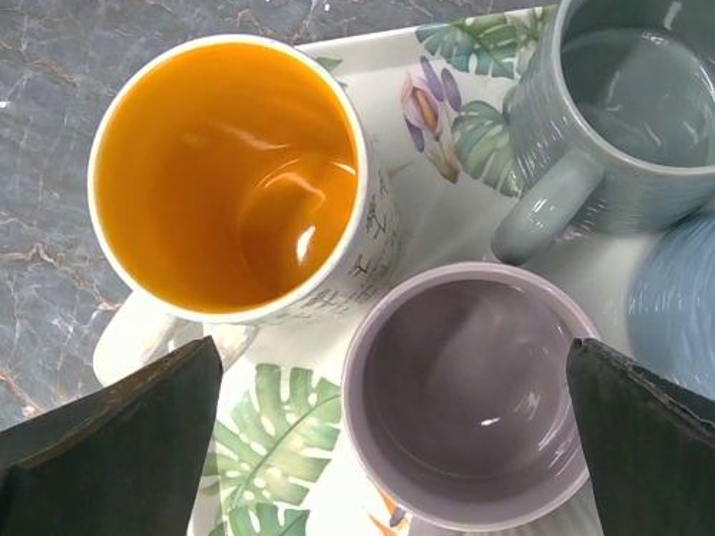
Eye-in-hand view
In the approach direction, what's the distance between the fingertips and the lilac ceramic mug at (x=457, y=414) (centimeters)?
About 5.3 cm.
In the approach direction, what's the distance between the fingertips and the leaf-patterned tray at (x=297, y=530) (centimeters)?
About 1.2 cm.
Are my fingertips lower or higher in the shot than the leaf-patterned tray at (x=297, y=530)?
The fingertips are higher in the shot.
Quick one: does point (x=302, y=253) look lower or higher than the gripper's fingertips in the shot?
In the shot, point (x=302, y=253) appears higher than the gripper's fingertips.
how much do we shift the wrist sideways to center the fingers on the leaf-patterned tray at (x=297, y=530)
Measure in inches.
Close to 1.8 in to the left.
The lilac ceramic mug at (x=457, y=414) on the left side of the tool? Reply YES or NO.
NO
